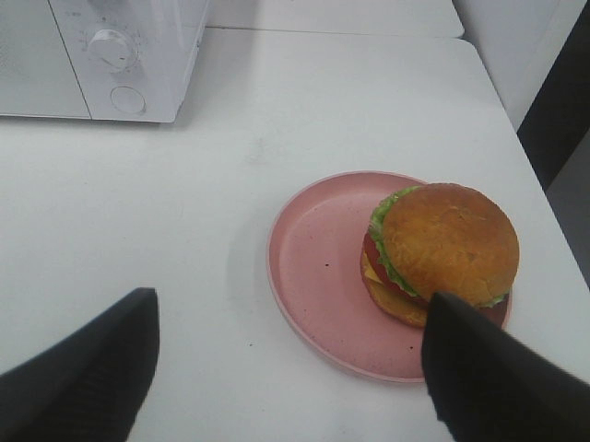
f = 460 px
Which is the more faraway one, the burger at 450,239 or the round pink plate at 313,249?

The round pink plate is further away.

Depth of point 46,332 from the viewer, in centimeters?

Somewhere near 36.9 cm.

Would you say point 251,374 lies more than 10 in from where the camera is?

Yes.

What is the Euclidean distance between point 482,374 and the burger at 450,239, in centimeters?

I get 24.1 cm.

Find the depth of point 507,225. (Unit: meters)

Maybe 0.335 m.

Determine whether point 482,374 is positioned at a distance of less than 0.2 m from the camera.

Yes.

